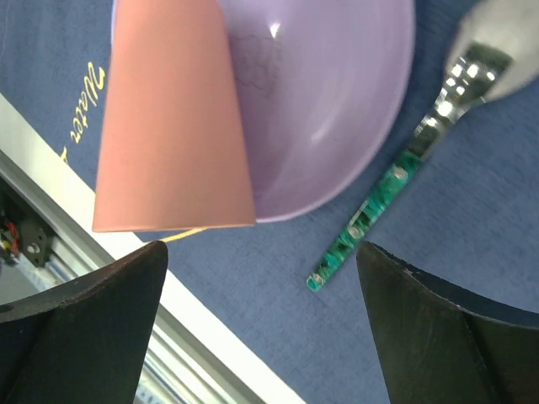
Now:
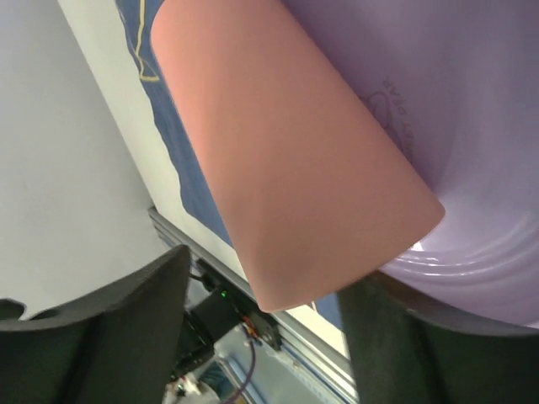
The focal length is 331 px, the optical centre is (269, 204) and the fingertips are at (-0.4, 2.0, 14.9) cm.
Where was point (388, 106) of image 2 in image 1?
[271, 51]
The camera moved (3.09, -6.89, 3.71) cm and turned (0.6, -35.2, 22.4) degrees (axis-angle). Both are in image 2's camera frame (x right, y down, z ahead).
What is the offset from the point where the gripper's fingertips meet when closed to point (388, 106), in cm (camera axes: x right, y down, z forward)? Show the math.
In image 1: (271, 51)
Lens distortion: small
Corrected for the turn = (271, 51) rotated by (-0.6, 35.2, -22.4) degrees = (422, 1)
Shift in y = 1 - 106 = -105 px
Pixels from centre = 1 - 204 = -203 px
Depth = (focal length * move down - pixels from centre * move ahead) / shift = (331 * (-6.89) - (-203) * 3.71) / (-105) = (-2280.59 - (-753.13)) / (-105) = -1527.46 / (-105) = 14.5 cm
Right of the camera = (x - centre x) * depth / focal length = (388 - 269) * 14.5 / 331 = 5.2 cm
Down from the camera = (y - centre y) * depth / focal length = (106 - 204) * 14.5 / 331 = -4.3 cm
From the fingertips = (right, down, depth) - fingertips = (5.2, -4.3, 14.5) - (-0.4, 2.0, 14.9) = (5.6, -6.3, -0.4) cm
Would the fingertips close on that exact spot? no
